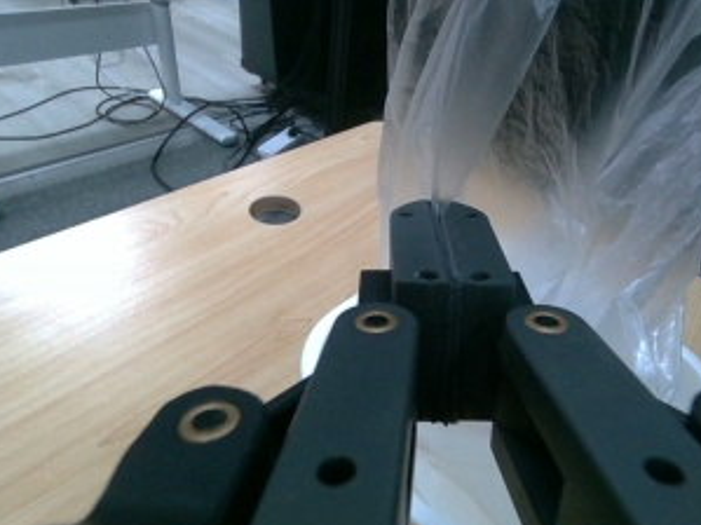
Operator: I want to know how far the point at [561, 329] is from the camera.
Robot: 72 mm
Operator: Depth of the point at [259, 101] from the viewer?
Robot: 2071 mm
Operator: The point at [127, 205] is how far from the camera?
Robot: 1552 mm
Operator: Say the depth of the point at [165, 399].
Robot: 334 mm
